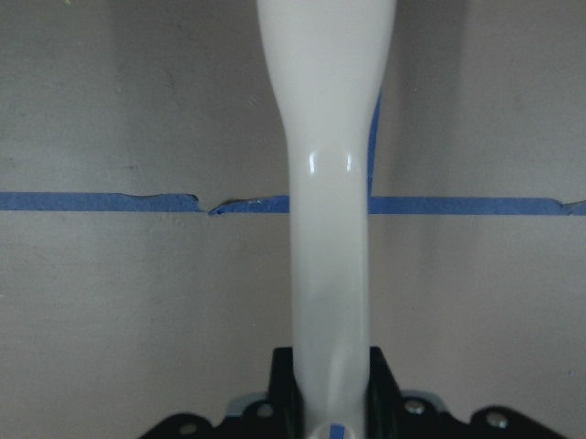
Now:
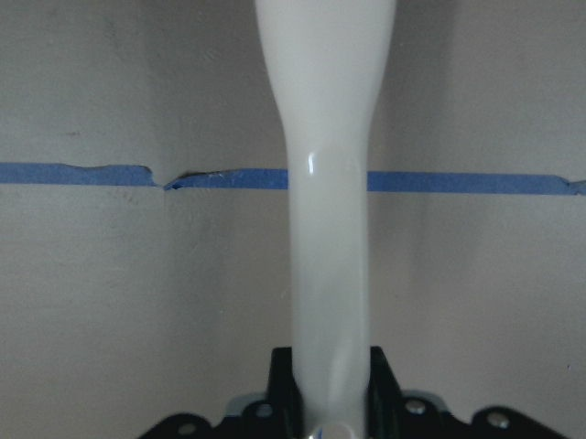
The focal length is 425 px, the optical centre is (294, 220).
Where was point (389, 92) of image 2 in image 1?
[405, 129]
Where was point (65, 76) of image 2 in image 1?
[128, 118]
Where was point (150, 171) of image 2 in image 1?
[197, 199]
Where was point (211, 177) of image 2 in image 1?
[250, 204]
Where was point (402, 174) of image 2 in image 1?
[417, 198]
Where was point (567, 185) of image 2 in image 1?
[560, 206]
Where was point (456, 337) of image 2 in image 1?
[467, 345]
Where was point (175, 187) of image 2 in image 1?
[218, 212]
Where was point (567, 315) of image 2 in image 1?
[566, 323]
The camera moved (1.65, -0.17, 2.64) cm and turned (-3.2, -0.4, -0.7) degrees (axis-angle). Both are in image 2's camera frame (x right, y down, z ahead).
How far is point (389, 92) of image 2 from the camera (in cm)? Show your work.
Match in image 1: (405, 129)
Lens distortion: small
With the camera's turn undone = (405, 129) rotated by (3.2, 0.4, 0.7) degrees = (411, 105)
Parallax in x = 411 - 389 = 22 px
Pixels from centre = 411 - 294 = 117 px
Depth = (focal length × move right - pixels from centre × move ahead) / parallax = (425 × 1.65 - 117 × 2.64) / 22 = (701.25 - 308.88) / 22 = 392.37 / 22 = 17.8 cm
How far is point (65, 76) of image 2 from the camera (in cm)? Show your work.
Match in image 1: (128, 118)
Lens distortion: small
With the camera's turn undone = (128, 118) rotated by (3.2, 0.4, 0.7) degrees = (130, 91)
Parallax in x = 130 - 65 = 65 px
Pixels from centre = 130 - 294 = -164 px
Depth = (focal length × move right - pixels from centre × move ahead) / parallax = (425 × 1.65 - (-164) × 2.64) / 65 = (701.25 - (-432.96)) / 65 = 1134.21 / 65 = 17.4 cm
